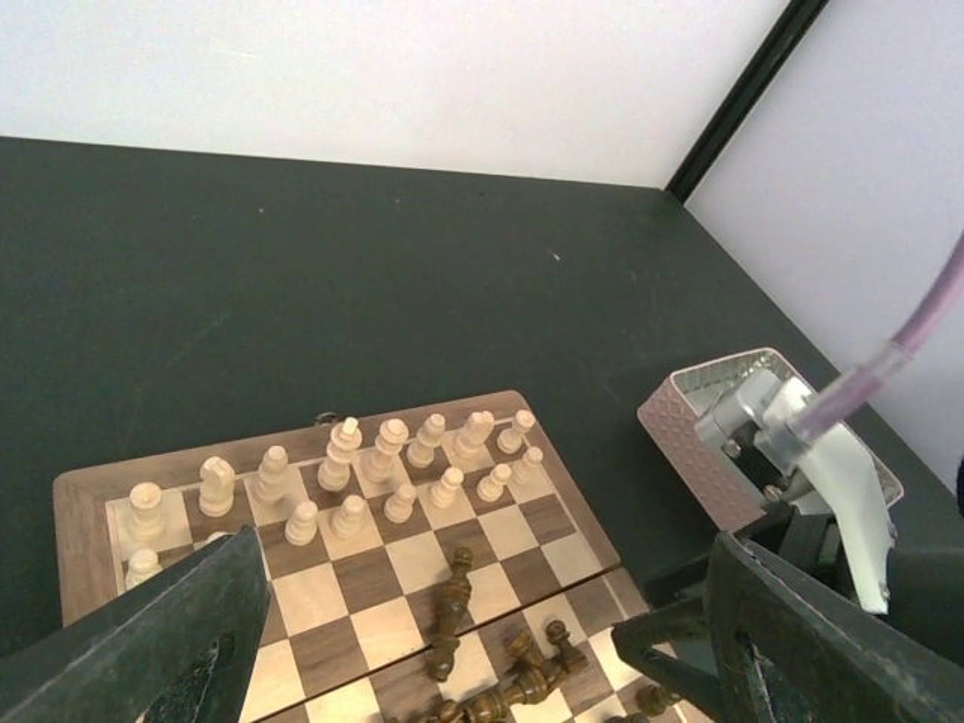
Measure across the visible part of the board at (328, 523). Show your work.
Physical size ≈ 14.3 cm
Edges: (311, 428), (357, 679)
Size in pixels = sqrt((357 - 311)^2 + (679 - 428)^2) = 255 px
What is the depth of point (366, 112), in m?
0.612
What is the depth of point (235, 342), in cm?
40.8
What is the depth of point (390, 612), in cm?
30.2
